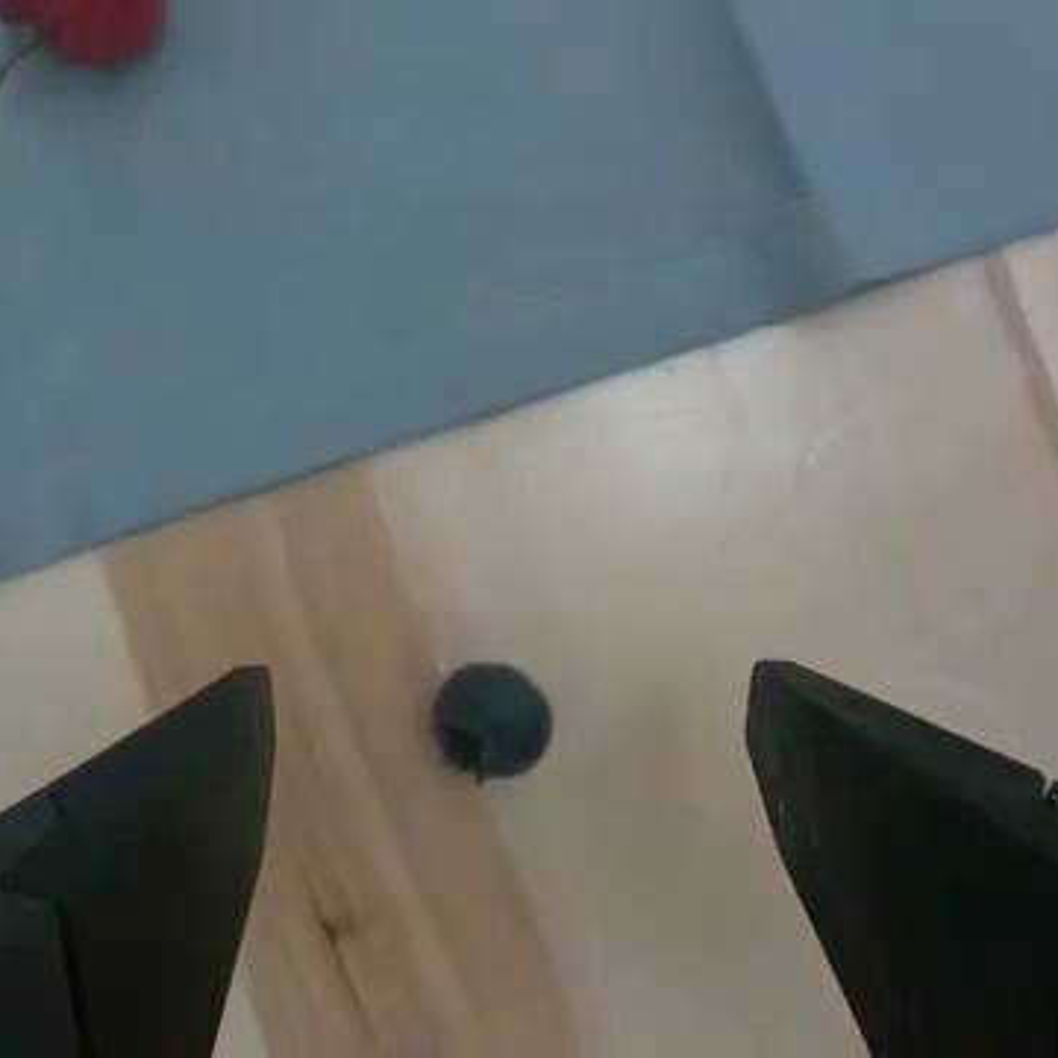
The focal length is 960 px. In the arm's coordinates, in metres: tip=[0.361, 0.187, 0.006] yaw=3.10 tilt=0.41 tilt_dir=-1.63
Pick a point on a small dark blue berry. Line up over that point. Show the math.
Small dark blue berry: pixel (495, 721)
Going straight down, the gripper lands at: (506, 685)
Gap right in the picture: about -0.001 m
Gap up in the picture: about -0.005 m
Picture right, in the arm's axes = (cos(yaw), sin(yaw)) = (cos(3.10), sin(3.10)) = (-0.999, 0.042)
Picture up, in the arm's axes = (-sin(yaw), cos(yaw)) = (-0.042, -0.999)
Move = gap right * picture right + gap up * picture up = -0.001 * (-0.999, 0.042) + (-0.005) * (-0.042, -0.999) = (0.001, 0.005) m
New position = tip + move = (0.361, 0.187) + (0.001, 0.005) = (0.362, 0.192) m
Distance to move = sqrt(0.001^2 + 0.005^2) = 0.005 m
Lined up before the move (within 0.02 m)? 0.005 < 0.02, so yes
